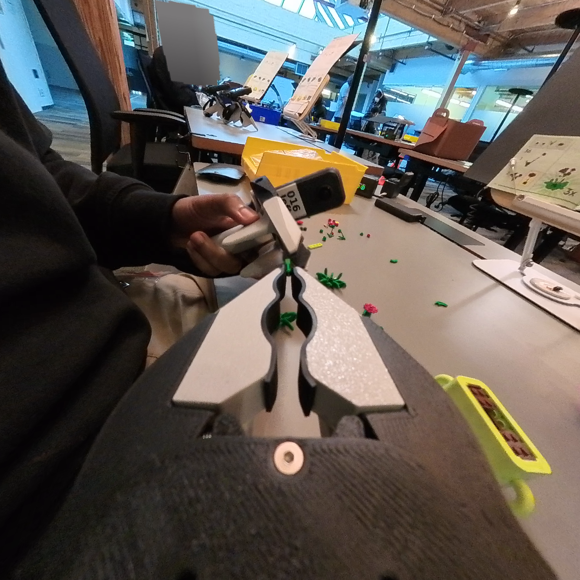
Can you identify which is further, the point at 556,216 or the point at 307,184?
the point at 556,216

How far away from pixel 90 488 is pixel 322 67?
5.688 feet

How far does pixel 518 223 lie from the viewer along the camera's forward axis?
1.90 meters

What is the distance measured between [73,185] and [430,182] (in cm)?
597.0

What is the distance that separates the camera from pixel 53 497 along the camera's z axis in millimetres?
131

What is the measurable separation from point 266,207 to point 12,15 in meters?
6.48

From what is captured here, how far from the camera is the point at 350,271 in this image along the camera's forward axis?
389mm

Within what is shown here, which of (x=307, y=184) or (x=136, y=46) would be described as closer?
(x=307, y=184)

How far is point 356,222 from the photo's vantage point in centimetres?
59.0

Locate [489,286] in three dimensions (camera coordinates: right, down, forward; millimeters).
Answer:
(363, -7, 442)

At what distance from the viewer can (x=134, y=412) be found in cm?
6.2

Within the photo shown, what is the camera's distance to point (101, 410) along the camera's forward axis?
15.6 cm

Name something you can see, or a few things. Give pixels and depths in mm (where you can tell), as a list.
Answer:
- yellow bin (301,169)
- instruction booklet (546,175): 407 mm
- pink flower (370,309): 259 mm

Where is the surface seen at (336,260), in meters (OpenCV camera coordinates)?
(0.079, -0.050, 0.411)

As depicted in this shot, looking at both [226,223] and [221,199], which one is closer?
[221,199]

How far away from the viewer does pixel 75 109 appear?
454.1cm

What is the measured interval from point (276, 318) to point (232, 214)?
0.14 metres

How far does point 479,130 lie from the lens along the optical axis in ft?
6.70
